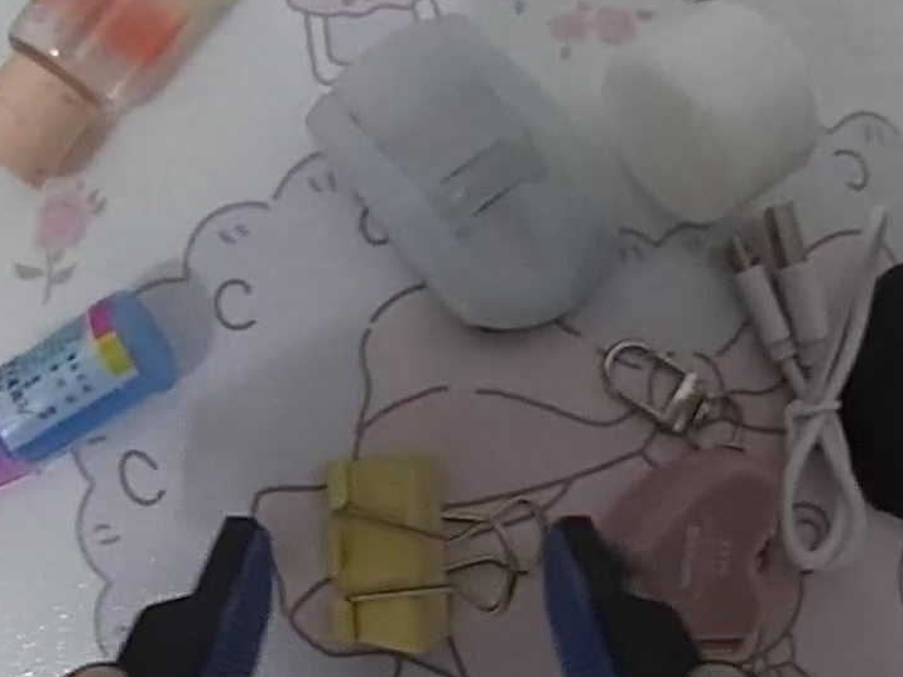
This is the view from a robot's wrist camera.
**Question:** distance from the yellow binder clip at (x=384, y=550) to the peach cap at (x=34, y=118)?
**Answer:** About 9 cm, straight-line.

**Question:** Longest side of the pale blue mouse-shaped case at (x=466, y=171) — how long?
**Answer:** Somewhere around 6 cm.

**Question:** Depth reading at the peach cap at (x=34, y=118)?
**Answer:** I'd say 12 cm.

